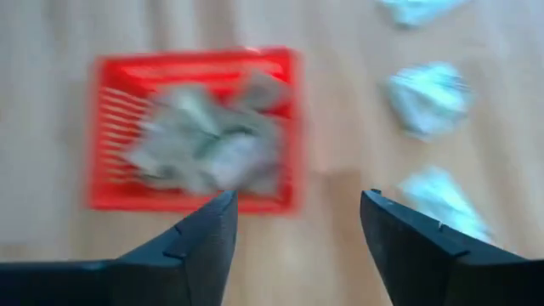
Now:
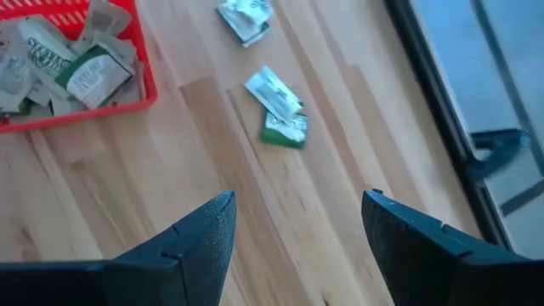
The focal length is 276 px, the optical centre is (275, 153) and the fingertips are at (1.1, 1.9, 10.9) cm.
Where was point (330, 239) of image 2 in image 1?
out of view
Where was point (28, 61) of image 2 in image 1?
[176, 129]
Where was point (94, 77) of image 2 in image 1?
[235, 159]
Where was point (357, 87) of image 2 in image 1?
out of view
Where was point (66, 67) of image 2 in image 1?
[212, 143]
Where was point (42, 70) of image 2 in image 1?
[188, 142]
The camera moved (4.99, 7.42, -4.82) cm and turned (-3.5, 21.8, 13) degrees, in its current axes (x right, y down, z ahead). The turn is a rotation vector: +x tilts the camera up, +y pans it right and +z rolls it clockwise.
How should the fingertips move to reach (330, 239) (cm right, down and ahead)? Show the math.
Same point in image 1: out of view, so can't triangulate
Depth by eye: about 31.6 cm
Right of the camera = (x - centre x) * depth / focal length = (330 - 275) * 31.6 / 276 = 6.3 cm
Down from the camera = (y - centre y) * depth / focal length = (239 - 153) * 31.6 / 276 = 9.8 cm
From the fingertips = (right, down, depth) - fingertips = (6.3, 9.8, 31.6) - (1.1, 1.9, 10.9) = (5.2, 7.9, 20.7) cm
Between the fingers? no
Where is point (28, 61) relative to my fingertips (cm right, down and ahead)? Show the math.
Same point in image 1: (176, 129)
Lens distortion: small
Corrected for the turn = (176, 129) rotated by (3.5, -21.8, -13) degrees = (24, 147)
Disparity in y = 147 - 61 = 86 px
Pixels from centre = 147 - 153 = -6 px
Depth = (focal length * move down - pixels from centre * move ahead) / disparity = (276 * 7.42 - (-6) * (-4.82)) / 86 = (2047.92 - 28.92) / 86 = 2019 / 86 = 23.5 cm
Right of the camera: about -21.4 cm
Down from the camera: about -8.0 cm
From the fingertips = (right, down, depth) - fingertips = (-21.4, -8.0, 23.5) - (1.1, 1.9, 10.9) = (-22.5, -9.9, 12.6) cm
Between the fingers? no
